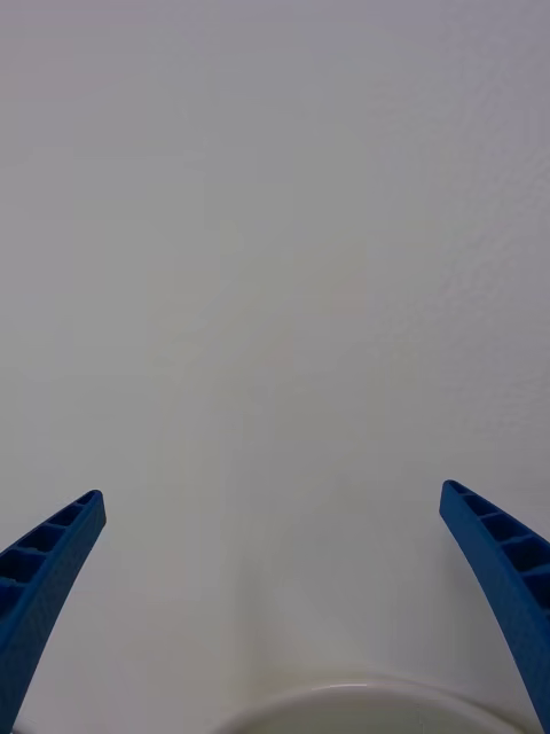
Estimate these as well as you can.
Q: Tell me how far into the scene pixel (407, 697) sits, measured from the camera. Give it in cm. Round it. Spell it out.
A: Twenty-one centimetres
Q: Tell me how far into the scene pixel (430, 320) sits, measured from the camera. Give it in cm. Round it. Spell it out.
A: Twenty centimetres
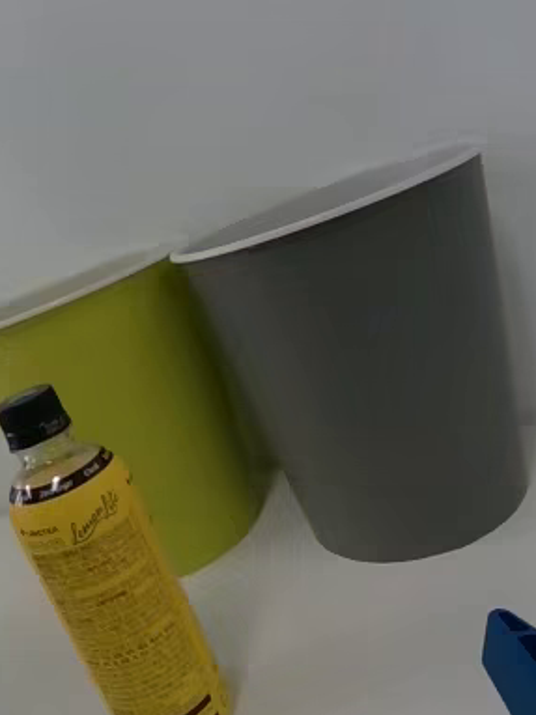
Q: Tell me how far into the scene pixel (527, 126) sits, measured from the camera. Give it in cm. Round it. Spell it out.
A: Fifty-three centimetres
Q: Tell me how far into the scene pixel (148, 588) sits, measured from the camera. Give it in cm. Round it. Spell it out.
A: Thirty-four centimetres
